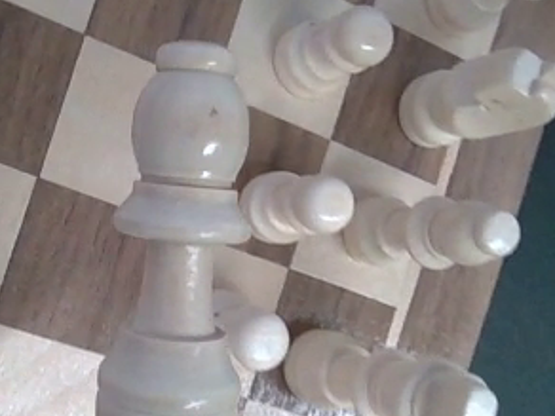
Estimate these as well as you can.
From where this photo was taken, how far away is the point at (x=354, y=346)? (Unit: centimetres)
15.9 cm
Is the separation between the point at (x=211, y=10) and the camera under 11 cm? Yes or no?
no
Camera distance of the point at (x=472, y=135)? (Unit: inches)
6.7 in
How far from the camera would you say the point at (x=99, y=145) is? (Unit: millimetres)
152 mm
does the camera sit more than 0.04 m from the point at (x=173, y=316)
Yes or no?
yes
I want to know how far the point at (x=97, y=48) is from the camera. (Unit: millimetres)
153 mm
